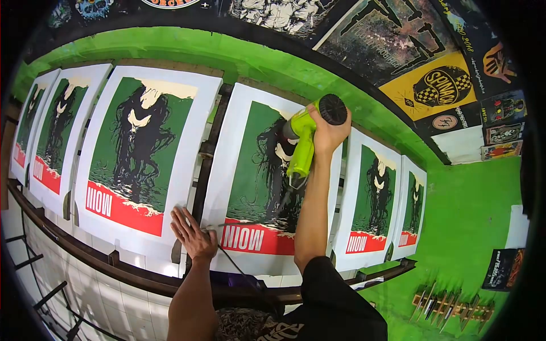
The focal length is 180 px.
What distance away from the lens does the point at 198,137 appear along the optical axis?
47.7 cm

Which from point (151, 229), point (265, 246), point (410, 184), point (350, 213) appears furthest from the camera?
point (410, 184)

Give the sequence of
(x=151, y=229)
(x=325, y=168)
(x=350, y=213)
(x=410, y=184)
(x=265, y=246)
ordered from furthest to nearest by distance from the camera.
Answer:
(x=410, y=184), (x=350, y=213), (x=265, y=246), (x=151, y=229), (x=325, y=168)

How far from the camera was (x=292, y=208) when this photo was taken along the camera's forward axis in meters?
0.559

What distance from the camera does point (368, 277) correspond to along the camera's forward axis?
0.677 meters

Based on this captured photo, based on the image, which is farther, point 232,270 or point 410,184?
point 410,184

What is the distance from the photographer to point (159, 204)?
1.429 ft

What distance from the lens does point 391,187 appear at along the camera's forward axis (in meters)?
0.753

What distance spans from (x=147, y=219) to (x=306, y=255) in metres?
0.452

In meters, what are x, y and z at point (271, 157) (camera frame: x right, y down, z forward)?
(0.013, -0.057, 0.549)

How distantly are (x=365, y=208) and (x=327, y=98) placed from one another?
567 millimetres

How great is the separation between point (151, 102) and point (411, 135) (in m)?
1.306

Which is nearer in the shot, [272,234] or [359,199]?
[272,234]

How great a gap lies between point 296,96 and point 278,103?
0.097 metres

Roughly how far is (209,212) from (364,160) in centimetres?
65.3

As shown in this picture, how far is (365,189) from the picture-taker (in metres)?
0.678

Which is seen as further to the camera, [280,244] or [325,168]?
[280,244]

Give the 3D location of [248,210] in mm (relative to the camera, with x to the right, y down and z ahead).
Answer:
(-54, 107, 520)

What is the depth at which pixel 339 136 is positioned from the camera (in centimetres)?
33.9

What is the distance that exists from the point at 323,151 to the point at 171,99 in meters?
0.468

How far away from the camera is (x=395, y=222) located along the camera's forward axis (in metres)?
0.769

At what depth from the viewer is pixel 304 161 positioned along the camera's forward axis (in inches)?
13.26

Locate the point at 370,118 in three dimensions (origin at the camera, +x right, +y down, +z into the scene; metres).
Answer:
(0.546, -0.300, 0.775)
